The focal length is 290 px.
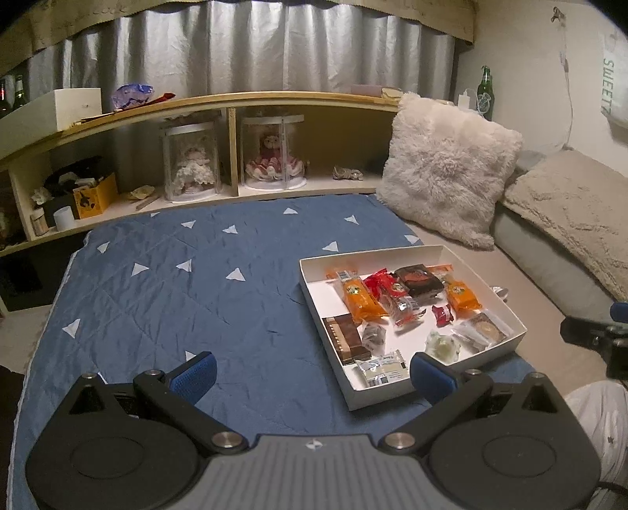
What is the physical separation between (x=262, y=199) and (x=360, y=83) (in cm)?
64.7

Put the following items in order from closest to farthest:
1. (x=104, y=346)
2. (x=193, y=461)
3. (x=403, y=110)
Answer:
(x=193, y=461), (x=104, y=346), (x=403, y=110)

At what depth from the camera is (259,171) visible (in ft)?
2.601

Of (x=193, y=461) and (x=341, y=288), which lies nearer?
(x=193, y=461)

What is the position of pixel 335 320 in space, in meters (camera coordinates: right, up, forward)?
(0.035, -0.053, 0.451)

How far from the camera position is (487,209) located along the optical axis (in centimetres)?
65.9

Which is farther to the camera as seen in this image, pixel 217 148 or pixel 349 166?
pixel 349 166

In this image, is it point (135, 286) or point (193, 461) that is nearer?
point (193, 461)

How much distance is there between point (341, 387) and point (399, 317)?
0.158m

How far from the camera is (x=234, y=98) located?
593 millimetres

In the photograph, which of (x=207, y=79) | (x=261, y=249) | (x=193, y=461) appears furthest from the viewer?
(x=207, y=79)

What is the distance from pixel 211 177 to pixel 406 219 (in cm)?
56.0

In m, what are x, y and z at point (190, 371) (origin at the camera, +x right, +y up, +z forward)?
(-0.050, -0.035, 0.110)

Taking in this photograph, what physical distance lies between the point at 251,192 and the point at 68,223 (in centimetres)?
58.5

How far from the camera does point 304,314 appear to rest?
478 mm

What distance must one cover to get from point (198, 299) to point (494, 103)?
4.348 ft

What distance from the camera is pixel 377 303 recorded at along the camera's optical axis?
18.03 inches

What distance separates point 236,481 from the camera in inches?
1.86

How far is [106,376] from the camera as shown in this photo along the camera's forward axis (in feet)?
1.061

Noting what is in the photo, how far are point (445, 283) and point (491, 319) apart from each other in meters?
0.119

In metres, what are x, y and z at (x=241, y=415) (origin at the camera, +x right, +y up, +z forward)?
(-0.086, -0.156, 0.324)

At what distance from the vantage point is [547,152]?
2.357 ft

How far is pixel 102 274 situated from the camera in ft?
1.584
